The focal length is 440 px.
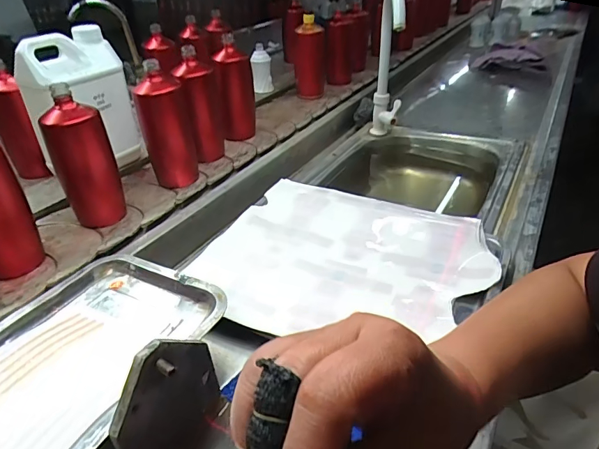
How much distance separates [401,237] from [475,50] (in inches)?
59.18

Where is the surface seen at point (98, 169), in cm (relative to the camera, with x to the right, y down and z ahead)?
(-30.2, -8.3, 65.9)

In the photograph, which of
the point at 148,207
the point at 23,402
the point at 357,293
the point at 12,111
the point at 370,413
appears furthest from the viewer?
the point at 12,111

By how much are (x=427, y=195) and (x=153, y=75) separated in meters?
0.620

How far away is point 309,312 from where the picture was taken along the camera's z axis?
0.499 metres

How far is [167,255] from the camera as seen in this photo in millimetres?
670

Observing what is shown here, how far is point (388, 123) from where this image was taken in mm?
1001

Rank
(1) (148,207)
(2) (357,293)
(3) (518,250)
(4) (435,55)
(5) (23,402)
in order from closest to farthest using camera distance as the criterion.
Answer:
(5) (23,402) → (2) (357,293) → (3) (518,250) → (1) (148,207) → (4) (435,55)

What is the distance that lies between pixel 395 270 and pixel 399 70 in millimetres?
942

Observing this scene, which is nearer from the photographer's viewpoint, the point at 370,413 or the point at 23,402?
the point at 370,413

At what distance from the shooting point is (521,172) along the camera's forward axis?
2.632ft

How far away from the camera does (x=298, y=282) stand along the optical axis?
55.4 cm

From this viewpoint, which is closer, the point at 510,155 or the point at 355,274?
the point at 355,274

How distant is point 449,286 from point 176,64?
0.901 meters

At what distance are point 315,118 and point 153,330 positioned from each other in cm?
72.1

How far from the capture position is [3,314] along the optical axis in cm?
51.2

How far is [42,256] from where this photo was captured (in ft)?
2.008

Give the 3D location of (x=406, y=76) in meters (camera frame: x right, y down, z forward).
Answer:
(0.344, -0.477, 1.412)

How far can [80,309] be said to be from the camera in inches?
19.26

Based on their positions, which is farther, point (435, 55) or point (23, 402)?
point (435, 55)

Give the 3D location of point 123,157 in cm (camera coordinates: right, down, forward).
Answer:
(-35.7, -13.5, 88.8)

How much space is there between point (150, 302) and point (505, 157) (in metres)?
0.710

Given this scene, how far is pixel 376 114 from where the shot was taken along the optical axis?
1004 millimetres
